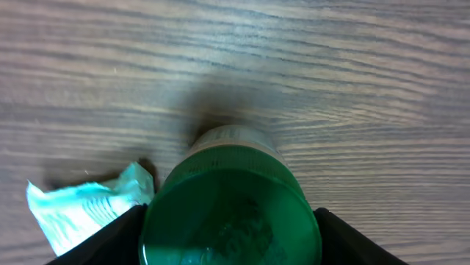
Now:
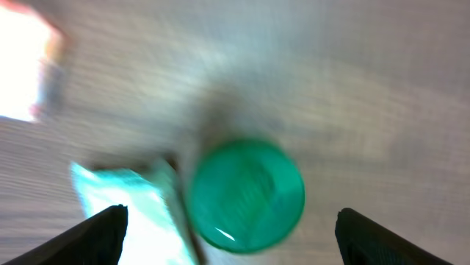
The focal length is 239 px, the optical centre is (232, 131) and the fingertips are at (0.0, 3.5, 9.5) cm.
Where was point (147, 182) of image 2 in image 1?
[114, 194]
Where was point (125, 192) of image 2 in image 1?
[88, 211]
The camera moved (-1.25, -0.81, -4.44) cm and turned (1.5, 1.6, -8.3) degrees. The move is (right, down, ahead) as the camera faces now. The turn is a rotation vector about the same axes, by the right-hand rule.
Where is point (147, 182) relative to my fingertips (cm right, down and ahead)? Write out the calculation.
Same point in image 1: (114, 194)
Lens distortion: small
Without the rotation = (114, 194) rotated by (-1.5, -1.6, 8.3) degrees = (96, 183)
Shift in x = 96 - 147 = -51 px
Pixels from centre = 96 - 232 = -136 px
Depth = (focal length × move right - pixels from centre × move ahead) / shift = (239 × (-1.25) - (-136) × (-4.44)) / (-51) = (-298.75 - 603.84) / (-51) = -902.59 / (-51) = 17.7 cm
Right of the camera = (x - centre x) × depth / focal length = (147 - 232) × 17.7 / 239 = -6.3 cm
Down from the camera = (y - centre y) × depth / focal length = (182 - 131) × 17.7 / 239 = 3.8 cm
Offset = (right, down, depth) - fingertips = (-6.3, 3.8, 17.7) - (0.0, 3.5, 9.5) = (-6.3, 0.3, 8.2) cm
Between the fingers? no
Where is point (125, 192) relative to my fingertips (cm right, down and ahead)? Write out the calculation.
Same point in image 1: (88, 211)
Lens distortion: small
Without the rotation = (88, 211) rotated by (-1.5, -1.6, 8.3) degrees = (67, 197)
Shift in x = 67 - 125 = -58 px
Pixels from centre = 67 - 232 = -165 px
Depth = (focal length × move right - pixels from centre × move ahead) / shift = (239 × (-1.25) - (-165) × (-4.44)) / (-58) = (-298.75 - 732.6) / (-58) = -1031.35 / (-58) = 17.8 cm
Right of the camera = (x - centre x) × depth / focal length = (125 - 232) × 17.8 / 239 = -8.0 cm
Down from the camera = (y - centre y) × depth / focal length = (192 - 131) × 17.8 / 239 = 4.5 cm
Offset = (right, down, depth) - fingertips = (-8.0, 4.5, 17.8) - (0.0, 3.5, 9.5) = (-8.0, 1.0, 8.3) cm
Between the fingers? no
